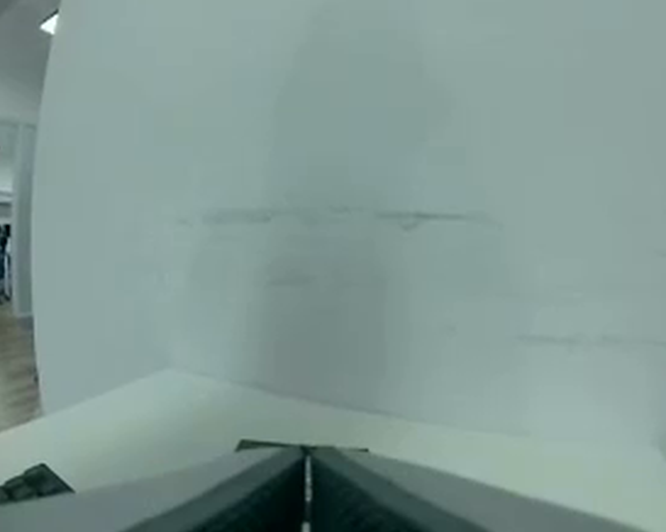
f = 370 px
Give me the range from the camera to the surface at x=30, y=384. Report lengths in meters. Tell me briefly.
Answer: The range from the camera to the surface at x=30, y=384 is 2.067 m.
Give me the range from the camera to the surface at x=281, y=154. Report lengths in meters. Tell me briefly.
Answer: The range from the camera to the surface at x=281, y=154 is 0.556 m.
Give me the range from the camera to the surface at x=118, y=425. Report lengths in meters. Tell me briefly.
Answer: The range from the camera to the surface at x=118, y=425 is 0.427 m.
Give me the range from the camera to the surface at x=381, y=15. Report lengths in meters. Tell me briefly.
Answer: The range from the camera to the surface at x=381, y=15 is 0.490 m.
